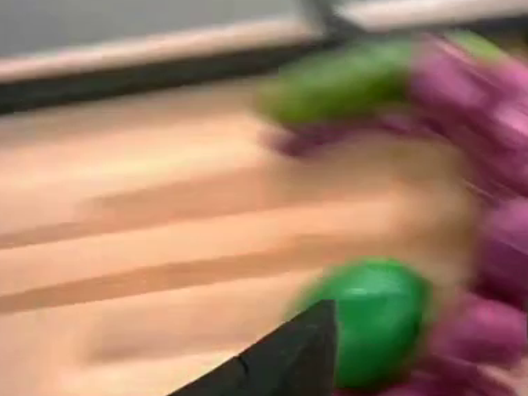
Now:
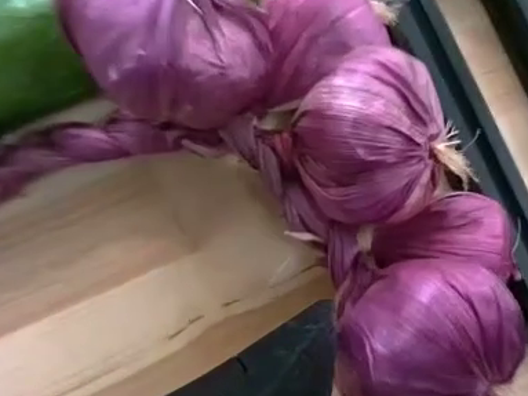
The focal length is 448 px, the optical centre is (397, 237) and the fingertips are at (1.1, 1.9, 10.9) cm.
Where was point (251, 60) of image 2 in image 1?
[476, 100]
